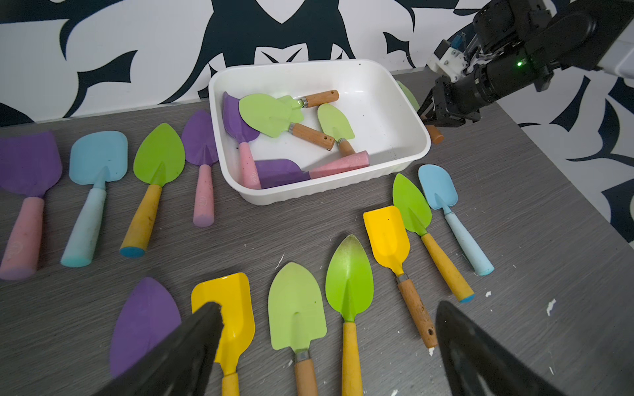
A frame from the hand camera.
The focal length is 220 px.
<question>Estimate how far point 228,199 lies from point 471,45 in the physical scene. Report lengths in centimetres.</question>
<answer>45.8</answer>
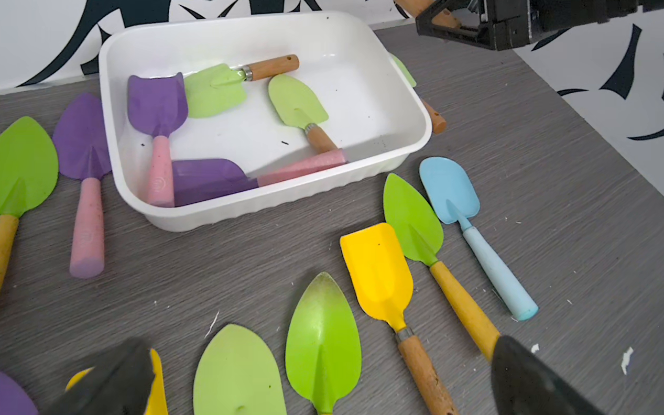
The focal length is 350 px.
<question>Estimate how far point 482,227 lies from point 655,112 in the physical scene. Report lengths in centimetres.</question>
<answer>41.6</answer>
